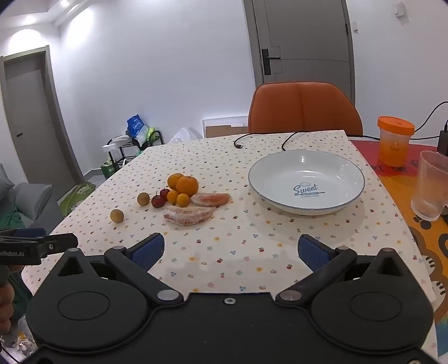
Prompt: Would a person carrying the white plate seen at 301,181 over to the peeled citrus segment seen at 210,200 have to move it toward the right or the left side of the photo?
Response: left

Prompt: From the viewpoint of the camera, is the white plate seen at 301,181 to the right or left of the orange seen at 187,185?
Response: right

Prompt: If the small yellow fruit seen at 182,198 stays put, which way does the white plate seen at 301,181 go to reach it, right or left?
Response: left

